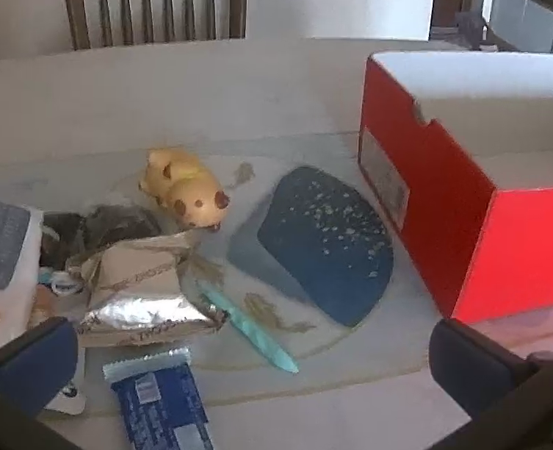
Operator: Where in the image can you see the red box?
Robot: (548, 201)
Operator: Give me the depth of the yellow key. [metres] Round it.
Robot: I don't see the yellow key anywhere in the frame.
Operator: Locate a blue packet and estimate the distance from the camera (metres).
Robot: (162, 418), 0.27 meters
